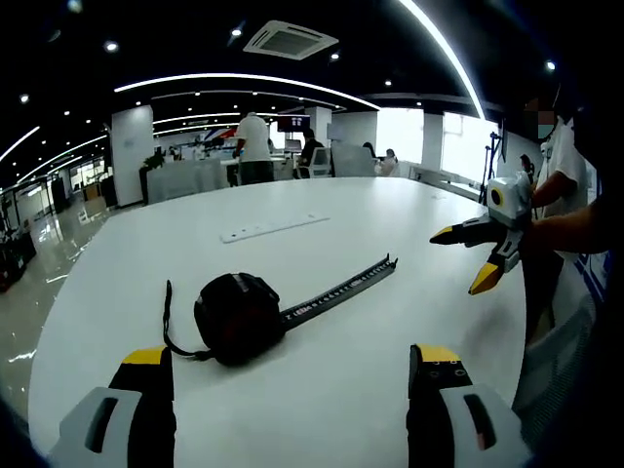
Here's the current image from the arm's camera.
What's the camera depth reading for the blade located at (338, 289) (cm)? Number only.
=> 29.5
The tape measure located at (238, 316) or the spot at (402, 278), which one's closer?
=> tape measure located at (238, 316)
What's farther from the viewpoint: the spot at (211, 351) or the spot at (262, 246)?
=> spot at (262, 246)
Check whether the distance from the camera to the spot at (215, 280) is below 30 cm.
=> yep
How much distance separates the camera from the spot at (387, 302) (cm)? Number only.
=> 27.6
